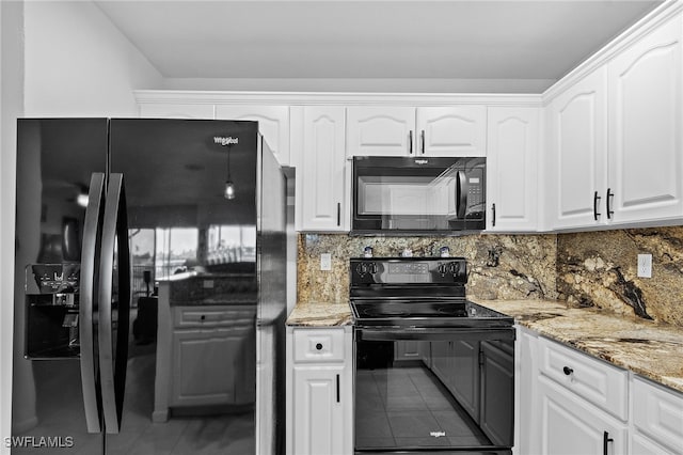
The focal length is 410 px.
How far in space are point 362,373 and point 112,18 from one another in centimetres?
221

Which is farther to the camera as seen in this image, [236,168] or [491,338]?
[491,338]

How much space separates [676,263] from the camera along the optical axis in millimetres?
1865

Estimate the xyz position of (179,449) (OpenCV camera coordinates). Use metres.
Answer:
(-0.53, 0.73, 1.35)

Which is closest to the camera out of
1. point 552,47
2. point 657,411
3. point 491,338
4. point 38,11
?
point 657,411

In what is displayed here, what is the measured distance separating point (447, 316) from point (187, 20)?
2.03 m

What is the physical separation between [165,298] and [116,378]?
289 mm

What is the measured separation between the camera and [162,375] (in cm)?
133

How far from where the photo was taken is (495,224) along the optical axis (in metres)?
2.44

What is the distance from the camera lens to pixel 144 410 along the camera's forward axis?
1323 mm

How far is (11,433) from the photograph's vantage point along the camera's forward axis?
131 cm

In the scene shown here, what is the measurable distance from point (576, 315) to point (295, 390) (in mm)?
1526

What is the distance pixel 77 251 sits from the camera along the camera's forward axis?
4.28 ft

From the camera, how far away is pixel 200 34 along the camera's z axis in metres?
2.24

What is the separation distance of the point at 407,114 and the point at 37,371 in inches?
82.5

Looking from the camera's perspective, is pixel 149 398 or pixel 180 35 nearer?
pixel 149 398

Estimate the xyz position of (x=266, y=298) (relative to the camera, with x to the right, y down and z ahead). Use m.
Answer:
(-0.30, 0.28, 1.61)

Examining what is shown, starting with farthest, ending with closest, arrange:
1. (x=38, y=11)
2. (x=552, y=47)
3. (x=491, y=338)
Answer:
(x=552, y=47) > (x=491, y=338) > (x=38, y=11)

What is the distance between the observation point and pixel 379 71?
2.69 meters

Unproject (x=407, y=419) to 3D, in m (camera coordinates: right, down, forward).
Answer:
(0.33, 0.96, 2.04)

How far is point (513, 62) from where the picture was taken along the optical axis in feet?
8.43

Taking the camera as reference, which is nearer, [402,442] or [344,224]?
[402,442]

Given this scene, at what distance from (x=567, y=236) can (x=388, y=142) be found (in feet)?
4.39
